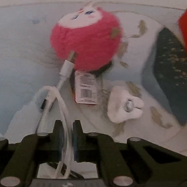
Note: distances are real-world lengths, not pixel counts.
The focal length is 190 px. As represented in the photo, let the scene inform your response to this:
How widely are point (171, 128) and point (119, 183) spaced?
268mm

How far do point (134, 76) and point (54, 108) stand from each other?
0.450 ft

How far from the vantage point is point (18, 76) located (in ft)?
0.891

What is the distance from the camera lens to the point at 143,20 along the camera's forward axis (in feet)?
1.138

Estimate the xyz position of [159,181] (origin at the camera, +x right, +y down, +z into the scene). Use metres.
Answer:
(0.025, 0.032, 0.061)

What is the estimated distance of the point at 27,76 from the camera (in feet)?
0.899

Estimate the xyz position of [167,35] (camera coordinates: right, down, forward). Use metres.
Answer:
(0.150, -0.111, 0.350)

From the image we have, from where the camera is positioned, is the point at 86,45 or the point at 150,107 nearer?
the point at 86,45

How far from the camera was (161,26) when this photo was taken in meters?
0.352

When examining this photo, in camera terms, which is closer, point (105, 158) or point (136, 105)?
point (105, 158)

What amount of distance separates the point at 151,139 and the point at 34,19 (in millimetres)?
276

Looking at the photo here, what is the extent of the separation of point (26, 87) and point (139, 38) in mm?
212

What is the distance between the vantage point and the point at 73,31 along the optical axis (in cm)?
22.6

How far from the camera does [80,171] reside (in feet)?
0.826

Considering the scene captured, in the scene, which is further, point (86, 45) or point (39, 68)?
point (39, 68)

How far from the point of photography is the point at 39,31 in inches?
11.70

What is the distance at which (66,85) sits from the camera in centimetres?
28.2
